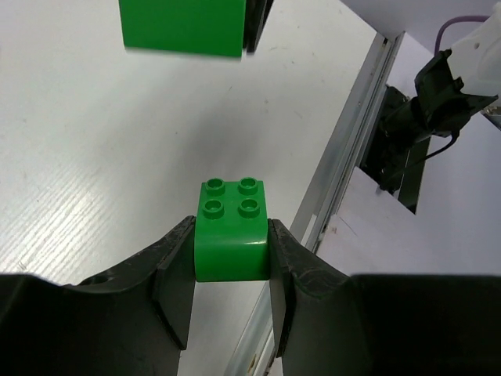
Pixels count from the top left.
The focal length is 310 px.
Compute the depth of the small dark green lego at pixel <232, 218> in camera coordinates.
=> 0.136 meters.
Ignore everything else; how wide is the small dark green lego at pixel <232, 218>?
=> Just about 0.031 meters.
